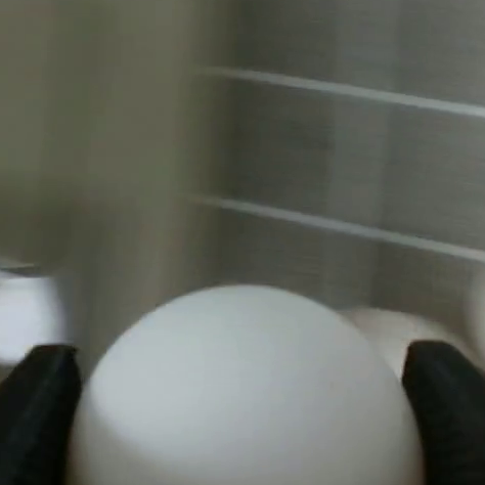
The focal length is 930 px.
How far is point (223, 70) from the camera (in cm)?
28.2
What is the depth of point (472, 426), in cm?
9.1
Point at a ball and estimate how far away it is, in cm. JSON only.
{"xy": [245, 421], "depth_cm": 8.9}
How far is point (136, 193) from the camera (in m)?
0.285
